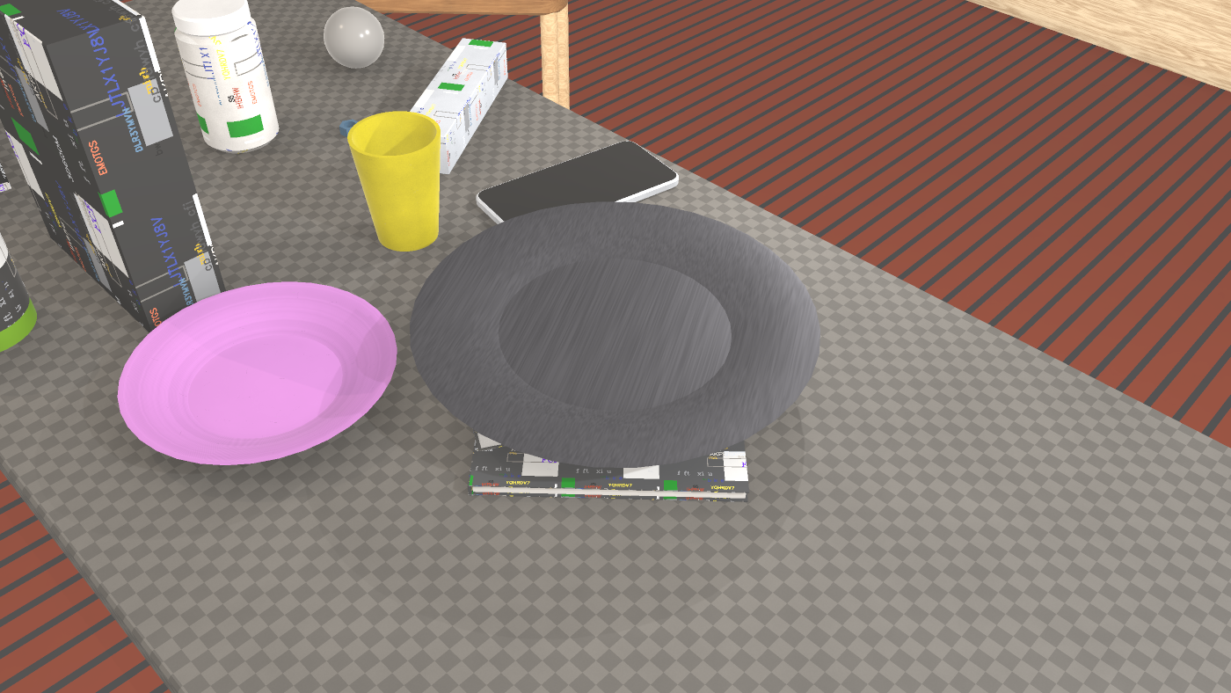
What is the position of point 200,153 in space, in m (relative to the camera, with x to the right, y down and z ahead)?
(-0.362, -0.168, 0.904)

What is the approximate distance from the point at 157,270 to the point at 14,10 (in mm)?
177

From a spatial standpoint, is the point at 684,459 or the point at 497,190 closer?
the point at 684,459

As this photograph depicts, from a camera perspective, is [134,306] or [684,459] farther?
[134,306]

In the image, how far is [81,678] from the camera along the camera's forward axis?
4.087 feet

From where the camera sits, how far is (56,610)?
4.317 ft

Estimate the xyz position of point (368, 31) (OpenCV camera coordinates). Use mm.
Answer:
(-236, -302, 992)

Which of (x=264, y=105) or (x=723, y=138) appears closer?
(x=264, y=105)

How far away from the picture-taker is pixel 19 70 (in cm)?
64.1

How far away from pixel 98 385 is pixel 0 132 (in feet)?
1.26

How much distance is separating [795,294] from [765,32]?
2067 mm

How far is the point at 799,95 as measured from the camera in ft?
7.77

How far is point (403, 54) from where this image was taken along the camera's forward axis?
1.05 meters

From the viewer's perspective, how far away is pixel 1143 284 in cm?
186.0

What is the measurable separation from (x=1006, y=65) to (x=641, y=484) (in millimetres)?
2231

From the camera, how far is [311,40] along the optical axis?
1.07 meters

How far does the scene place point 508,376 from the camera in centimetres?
65.1
